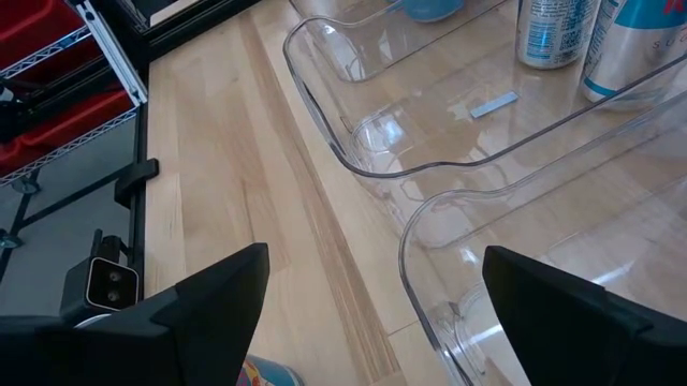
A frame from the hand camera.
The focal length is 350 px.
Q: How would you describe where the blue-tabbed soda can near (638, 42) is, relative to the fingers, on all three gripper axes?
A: right 16.2 centimeters, up 6.8 centimeters, forward 12.7 centimeters
